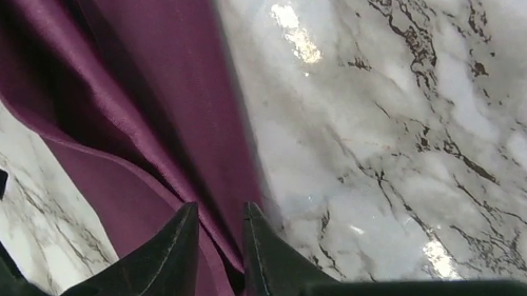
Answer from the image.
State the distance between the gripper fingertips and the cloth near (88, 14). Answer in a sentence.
It's 102 mm.

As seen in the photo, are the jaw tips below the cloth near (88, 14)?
Yes.

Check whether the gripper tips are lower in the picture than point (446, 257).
No.

